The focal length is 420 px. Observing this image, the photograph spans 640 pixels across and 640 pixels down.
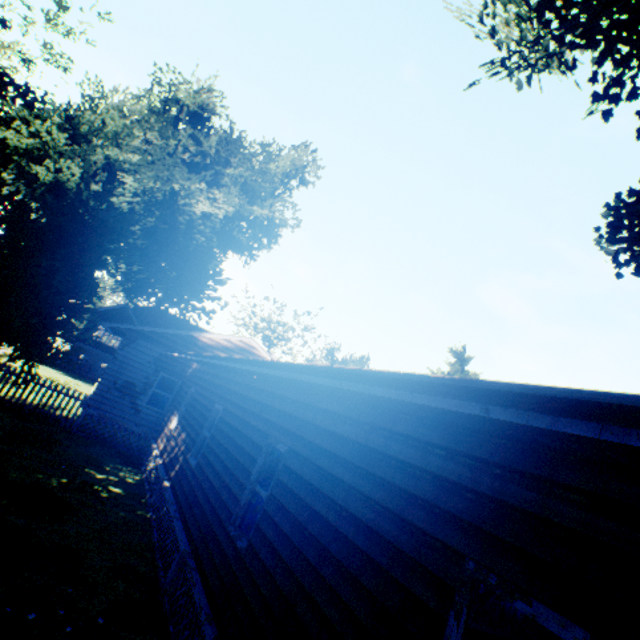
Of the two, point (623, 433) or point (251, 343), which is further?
point (251, 343)

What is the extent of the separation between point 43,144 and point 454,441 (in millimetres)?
35529

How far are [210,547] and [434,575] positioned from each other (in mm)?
5486

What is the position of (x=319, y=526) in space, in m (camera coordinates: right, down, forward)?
(0.01, 2.43, 5.32)

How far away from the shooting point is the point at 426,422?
4.46 meters

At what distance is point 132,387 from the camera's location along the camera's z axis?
19.8 meters

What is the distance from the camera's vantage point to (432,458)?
417 centimetres

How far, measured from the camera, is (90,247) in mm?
13497

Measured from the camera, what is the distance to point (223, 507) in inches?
325

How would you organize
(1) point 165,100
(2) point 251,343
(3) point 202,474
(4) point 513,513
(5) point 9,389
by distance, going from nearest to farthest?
1. (4) point 513,513
2. (3) point 202,474
3. (5) point 9,389
4. (2) point 251,343
5. (1) point 165,100

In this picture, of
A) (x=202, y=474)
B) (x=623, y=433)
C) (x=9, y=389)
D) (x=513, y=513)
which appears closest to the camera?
(x=623, y=433)

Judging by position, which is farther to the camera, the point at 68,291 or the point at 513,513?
the point at 68,291

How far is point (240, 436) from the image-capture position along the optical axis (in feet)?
30.6

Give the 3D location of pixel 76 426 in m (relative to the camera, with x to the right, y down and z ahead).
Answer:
(-10.17, 4.39, 18.95)

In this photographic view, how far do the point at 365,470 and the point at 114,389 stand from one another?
1742cm

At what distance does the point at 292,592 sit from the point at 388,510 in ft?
5.72

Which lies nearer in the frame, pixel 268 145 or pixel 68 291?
pixel 68 291

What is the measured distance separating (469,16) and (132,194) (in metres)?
24.9

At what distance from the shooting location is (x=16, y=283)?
12730mm

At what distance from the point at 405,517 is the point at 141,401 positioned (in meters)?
18.2

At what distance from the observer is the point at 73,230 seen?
14.5m

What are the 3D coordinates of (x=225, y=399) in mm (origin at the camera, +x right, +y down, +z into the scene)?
(-2544, 2089, 11921)

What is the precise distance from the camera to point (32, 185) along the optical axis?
3141cm
